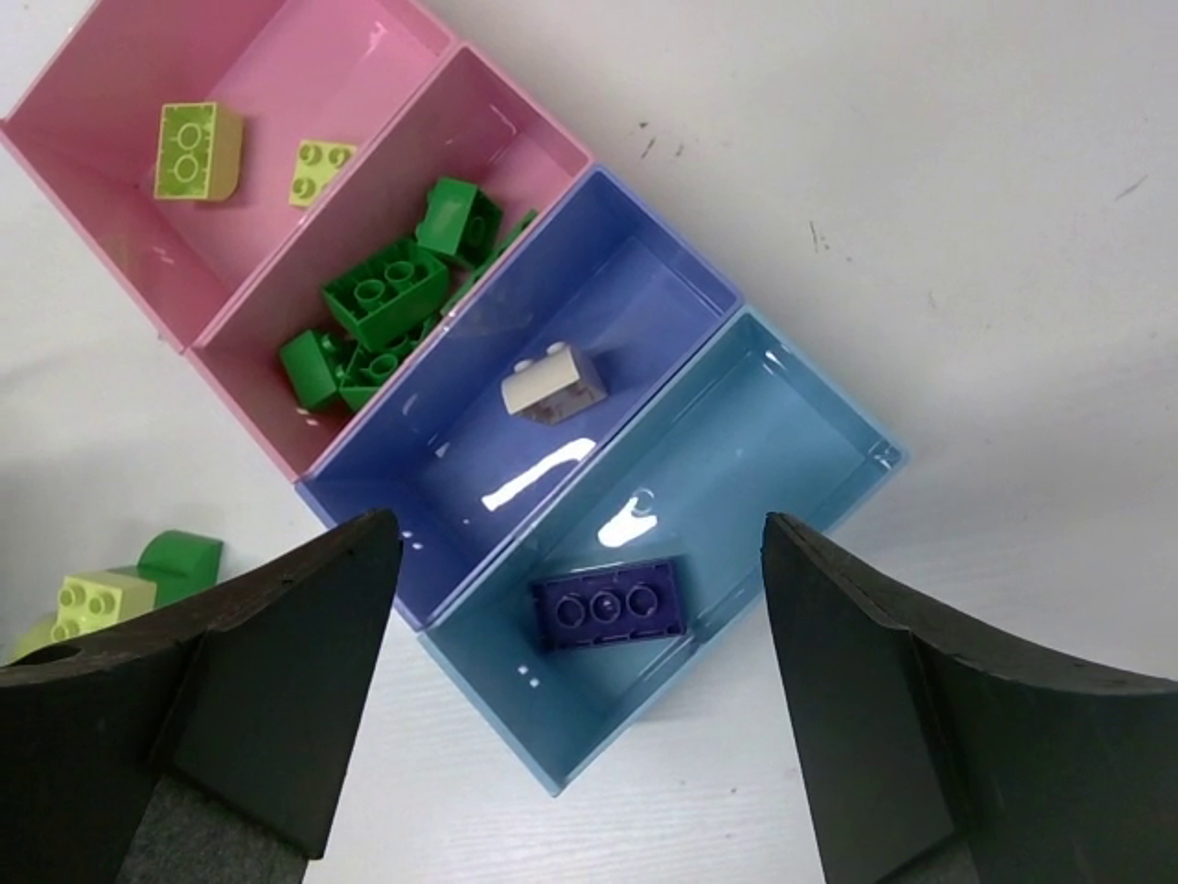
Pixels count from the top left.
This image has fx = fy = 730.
**Relative to the pink tray located at (313, 69), tell me if the light blue tray located at (750, 433) is right or left in the image. Return JSON.**
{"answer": "right"}

**Is the dark green lego located at (461, 229) more than 0.07 m wide? Return JSON.**
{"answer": false}

**what move in the camera's directions, left/right, up/down and forward/back, gets the dark green lego located at (461, 229) to where the pink tray located at (313, 69) is? Report lengths in meters. Use signs: + is right and down and forward. Return JSON.**
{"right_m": -0.086, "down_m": -0.097, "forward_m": 0.055}

**Starting at the light blue tray located at (750, 433) in the picture, would you move down or up to reach the pink tray located at (313, 69)? Return JSON.**
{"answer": "up"}

